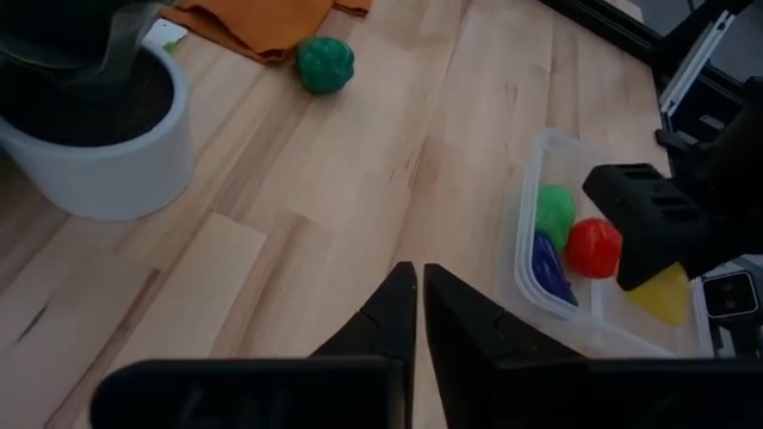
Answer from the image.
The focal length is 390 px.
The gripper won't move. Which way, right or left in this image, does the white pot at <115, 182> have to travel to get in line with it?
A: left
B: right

B

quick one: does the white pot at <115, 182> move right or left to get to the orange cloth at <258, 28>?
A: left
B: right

B

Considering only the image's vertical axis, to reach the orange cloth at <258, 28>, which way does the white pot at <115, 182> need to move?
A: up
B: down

A

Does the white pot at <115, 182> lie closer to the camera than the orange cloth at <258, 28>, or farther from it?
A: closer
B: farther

A

